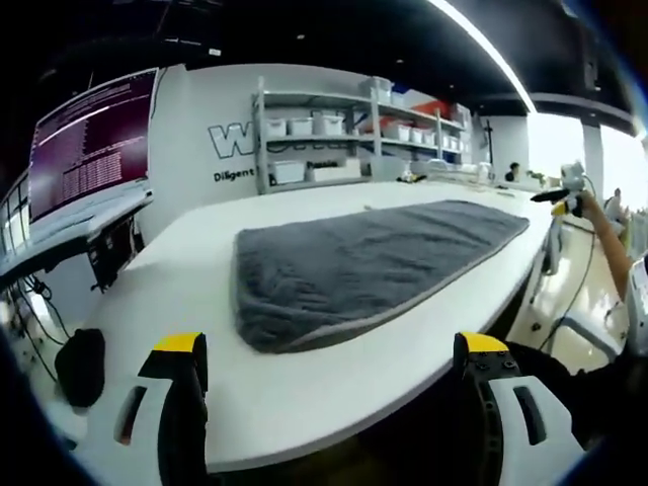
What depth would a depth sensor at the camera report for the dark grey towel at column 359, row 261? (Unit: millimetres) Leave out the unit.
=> 269
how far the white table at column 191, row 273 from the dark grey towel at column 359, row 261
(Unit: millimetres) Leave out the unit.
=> 241
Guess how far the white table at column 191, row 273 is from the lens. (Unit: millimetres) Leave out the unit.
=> 268
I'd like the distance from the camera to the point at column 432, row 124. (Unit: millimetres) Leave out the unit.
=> 3417
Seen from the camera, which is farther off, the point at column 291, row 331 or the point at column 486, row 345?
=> point at column 291, row 331
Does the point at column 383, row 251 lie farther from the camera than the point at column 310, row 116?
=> no
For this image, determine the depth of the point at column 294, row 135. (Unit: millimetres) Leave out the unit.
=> 2217
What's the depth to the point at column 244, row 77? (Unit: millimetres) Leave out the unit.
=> 2092
